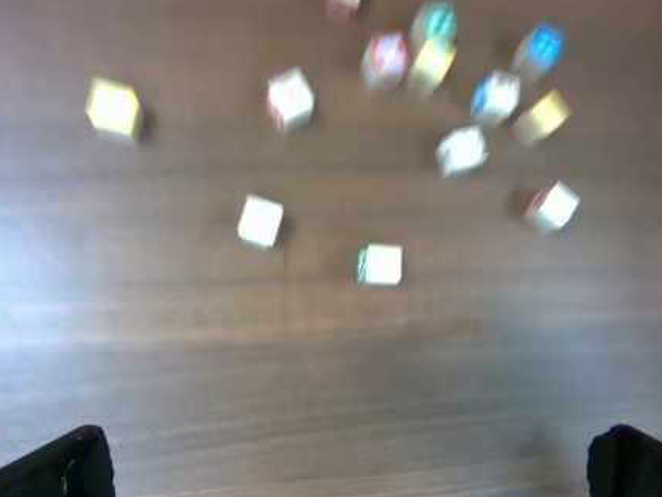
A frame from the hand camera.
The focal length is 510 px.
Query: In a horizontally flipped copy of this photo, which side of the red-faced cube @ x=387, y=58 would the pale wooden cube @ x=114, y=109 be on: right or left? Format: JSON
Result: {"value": "right"}
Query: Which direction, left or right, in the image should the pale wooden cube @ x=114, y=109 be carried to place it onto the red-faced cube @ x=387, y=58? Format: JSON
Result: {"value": "right"}
